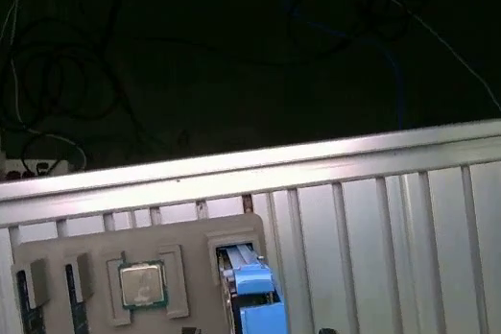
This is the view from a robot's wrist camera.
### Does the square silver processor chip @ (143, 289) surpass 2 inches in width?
no

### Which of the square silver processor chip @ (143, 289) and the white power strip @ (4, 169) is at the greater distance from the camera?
the white power strip

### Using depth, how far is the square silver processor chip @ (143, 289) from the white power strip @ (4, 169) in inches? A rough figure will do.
approx. 40 inches

